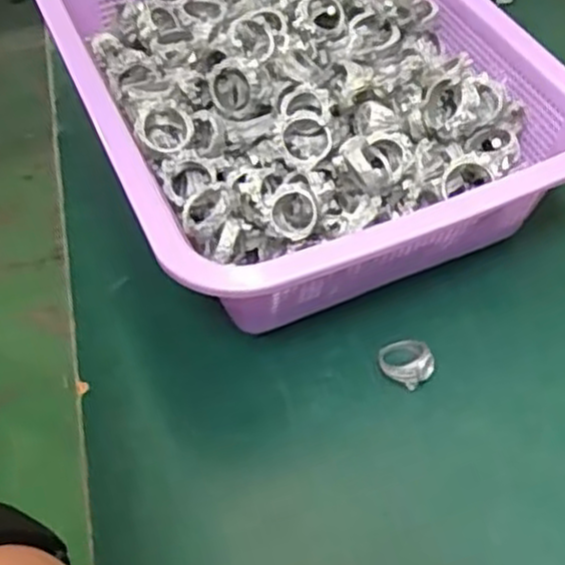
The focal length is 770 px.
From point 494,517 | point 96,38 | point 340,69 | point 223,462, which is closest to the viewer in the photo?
point 494,517

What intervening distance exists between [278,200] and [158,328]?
95 millimetres

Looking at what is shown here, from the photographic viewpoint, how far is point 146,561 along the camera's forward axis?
327 mm

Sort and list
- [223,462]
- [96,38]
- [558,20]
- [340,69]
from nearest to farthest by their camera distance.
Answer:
1. [223,462]
2. [340,69]
3. [96,38]
4. [558,20]

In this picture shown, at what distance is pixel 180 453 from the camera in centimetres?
36.0

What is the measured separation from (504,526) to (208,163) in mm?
216

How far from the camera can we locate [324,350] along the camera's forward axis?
0.380m

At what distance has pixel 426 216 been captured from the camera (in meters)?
0.321

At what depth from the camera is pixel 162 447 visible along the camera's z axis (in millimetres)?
362

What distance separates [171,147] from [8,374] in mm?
1046

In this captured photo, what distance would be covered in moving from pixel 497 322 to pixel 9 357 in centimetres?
111.6

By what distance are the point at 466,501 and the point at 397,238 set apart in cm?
11.8

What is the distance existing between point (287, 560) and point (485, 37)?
29.4 centimetres

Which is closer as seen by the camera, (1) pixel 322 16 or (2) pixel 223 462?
(2) pixel 223 462

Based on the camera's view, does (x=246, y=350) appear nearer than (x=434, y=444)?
No

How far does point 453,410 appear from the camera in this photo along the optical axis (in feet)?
1.171

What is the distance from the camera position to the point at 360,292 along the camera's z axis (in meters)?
0.388

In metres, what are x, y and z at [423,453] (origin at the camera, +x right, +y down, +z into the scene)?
(0.064, 0.078, 0.346)

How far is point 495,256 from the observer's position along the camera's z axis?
0.411m

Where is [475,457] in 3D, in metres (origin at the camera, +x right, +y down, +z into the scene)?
(0.087, 0.079, 0.341)

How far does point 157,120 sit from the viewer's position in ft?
1.277

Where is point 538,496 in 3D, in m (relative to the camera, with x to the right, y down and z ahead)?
(0.110, 0.092, 0.325)
